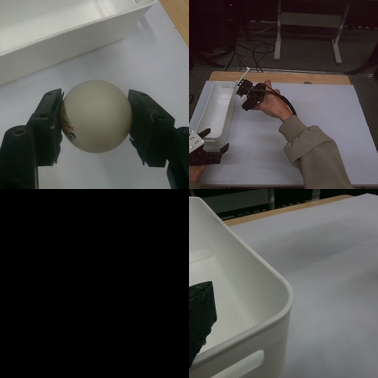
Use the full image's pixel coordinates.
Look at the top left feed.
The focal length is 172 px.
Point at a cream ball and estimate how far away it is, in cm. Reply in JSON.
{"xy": [96, 116], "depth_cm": 8.3}
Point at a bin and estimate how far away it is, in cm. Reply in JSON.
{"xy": [29, 35], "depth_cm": 28.1}
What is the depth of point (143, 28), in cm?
31.1
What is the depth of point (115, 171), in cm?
25.3
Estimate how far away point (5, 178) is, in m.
0.048
